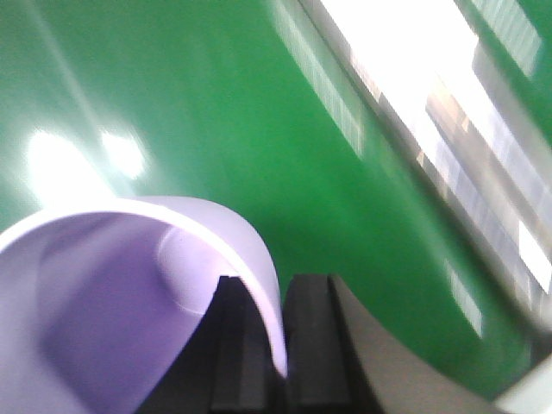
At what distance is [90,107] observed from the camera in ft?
0.830

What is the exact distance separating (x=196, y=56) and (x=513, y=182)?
0.211 meters

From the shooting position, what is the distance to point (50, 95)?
9.94 inches

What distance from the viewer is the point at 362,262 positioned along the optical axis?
0.253 metres

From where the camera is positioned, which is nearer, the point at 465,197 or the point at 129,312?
the point at 129,312

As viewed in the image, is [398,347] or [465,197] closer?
[398,347]

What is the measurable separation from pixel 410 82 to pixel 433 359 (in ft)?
0.558

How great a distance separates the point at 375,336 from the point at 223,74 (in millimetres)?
210

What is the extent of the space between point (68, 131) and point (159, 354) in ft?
0.499

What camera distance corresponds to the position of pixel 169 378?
0.074 m

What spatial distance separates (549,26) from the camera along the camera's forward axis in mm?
280

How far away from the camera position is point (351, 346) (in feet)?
0.264

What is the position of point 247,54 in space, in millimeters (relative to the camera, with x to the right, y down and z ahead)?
(-18, -85, 263)

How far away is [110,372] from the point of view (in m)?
0.141

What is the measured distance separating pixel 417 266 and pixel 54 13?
26.4cm

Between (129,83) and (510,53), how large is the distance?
240mm

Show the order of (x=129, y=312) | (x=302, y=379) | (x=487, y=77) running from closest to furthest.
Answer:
(x=302, y=379)
(x=129, y=312)
(x=487, y=77)

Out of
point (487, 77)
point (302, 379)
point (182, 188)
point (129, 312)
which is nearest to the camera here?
point (302, 379)

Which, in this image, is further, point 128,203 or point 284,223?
point 284,223

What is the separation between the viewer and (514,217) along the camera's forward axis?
265 mm

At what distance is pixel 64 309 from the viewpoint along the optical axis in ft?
0.444

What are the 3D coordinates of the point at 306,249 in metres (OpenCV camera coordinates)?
(0.018, 0.034, 0.252)

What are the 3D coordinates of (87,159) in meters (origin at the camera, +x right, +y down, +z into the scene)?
(-0.110, -0.020, 0.251)
